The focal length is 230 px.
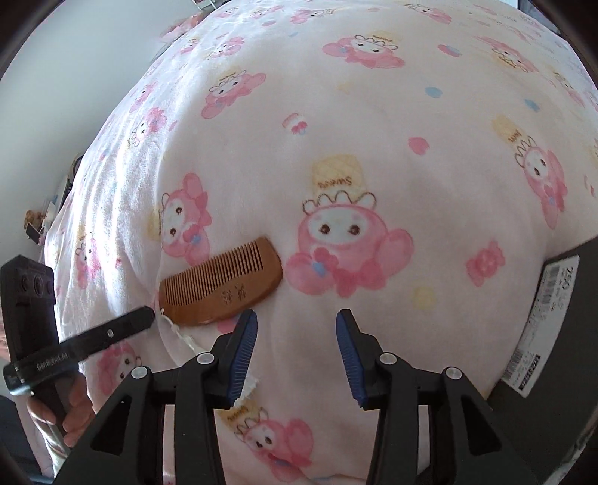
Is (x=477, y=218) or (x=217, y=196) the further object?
(x=217, y=196)

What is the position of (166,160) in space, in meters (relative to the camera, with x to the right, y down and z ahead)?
(-0.146, -0.108, 0.215)

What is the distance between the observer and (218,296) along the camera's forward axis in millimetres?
168

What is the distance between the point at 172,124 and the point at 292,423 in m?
0.342

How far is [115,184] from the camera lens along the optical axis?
9.43 inches

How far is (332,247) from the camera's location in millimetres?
150

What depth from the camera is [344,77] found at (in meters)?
0.167

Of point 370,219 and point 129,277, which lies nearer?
point 370,219

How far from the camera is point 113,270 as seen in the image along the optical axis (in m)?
0.213

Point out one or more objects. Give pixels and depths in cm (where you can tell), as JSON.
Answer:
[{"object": "comb", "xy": [224, 283], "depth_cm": 16.9}, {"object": "black box", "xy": [568, 354]}]

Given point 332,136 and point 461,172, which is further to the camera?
point 332,136

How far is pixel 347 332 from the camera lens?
0.095 m

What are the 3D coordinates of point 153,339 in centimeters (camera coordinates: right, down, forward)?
(-13.9, 8.2, 18.4)

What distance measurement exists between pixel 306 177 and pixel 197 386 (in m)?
0.148

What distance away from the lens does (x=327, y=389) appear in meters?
0.133

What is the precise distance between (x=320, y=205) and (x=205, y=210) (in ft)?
0.328

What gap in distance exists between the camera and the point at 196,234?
0.186 m

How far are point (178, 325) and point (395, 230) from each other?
0.619ft
